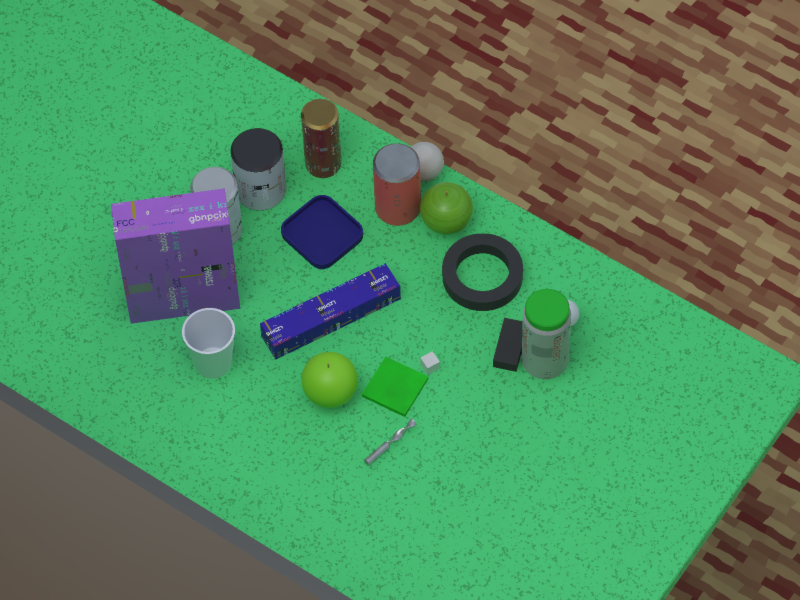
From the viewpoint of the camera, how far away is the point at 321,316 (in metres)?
4.359

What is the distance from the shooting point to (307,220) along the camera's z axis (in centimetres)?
448.1

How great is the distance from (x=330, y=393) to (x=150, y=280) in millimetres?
294

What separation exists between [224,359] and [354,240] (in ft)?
0.919

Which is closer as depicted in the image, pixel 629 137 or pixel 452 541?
pixel 452 541

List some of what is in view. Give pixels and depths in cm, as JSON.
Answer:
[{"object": "jar", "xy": [546, 334], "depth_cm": 423.4}, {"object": "cup", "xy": [210, 341], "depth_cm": 436.7}]

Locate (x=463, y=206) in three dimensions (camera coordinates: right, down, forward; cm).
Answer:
(9.0, -13.2, 442.1)

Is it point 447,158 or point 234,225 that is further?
point 447,158

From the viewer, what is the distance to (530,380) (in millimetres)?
4345

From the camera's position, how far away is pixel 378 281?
438.6 cm

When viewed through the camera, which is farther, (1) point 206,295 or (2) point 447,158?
(2) point 447,158

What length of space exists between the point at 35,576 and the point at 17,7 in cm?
90.1

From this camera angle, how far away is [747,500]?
5.067 metres

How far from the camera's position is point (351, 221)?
447.8 centimetres

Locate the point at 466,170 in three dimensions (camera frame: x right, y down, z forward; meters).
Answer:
(0.114, -0.223, 5.399)

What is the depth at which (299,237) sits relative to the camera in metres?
4.467

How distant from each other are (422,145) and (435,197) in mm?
99

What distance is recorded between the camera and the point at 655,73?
5493 millimetres
